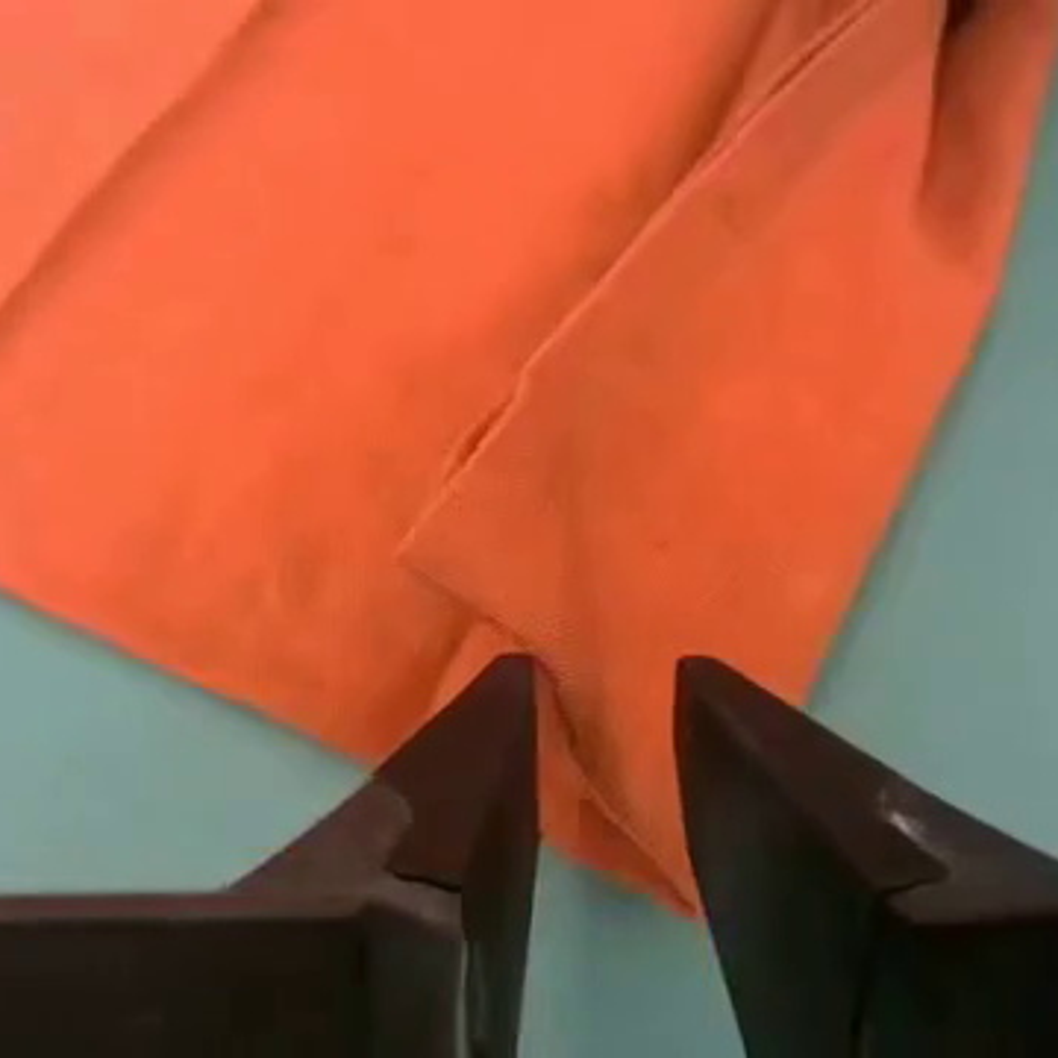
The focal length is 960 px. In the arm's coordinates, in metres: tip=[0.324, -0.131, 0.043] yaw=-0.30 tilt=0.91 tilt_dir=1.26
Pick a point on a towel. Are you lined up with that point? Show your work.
Towel: pixel (380, 336)
Spot straight below the gripper: (578, 816)
Error right in the image ≈ -0.037 m
Error up in the image ≈ 0.094 m
Image right, in the arm's axes = (cos(yaw), sin(yaw)) = (cos(-0.30), sin(-0.30)) = (0.955, -0.296)
Image up, in the arm's axes = (-sin(yaw), cos(yaw)) = (0.296, 0.955)
Move = error right * image right + error up * image up = -0.037 * (0.955, -0.296) + 0.094 * (0.296, 0.955) = (-0.008, 0.101) m
Goal = tip + move = (0.324, -0.131) + (-0.008, 0.101) = (0.316, -0.030) m
Distance to move = sqrt((-0.008)^2 + 0.101^2) = 0.101 m
Lined up (within 0.02 m)? 0.101 >= 0.02, so no
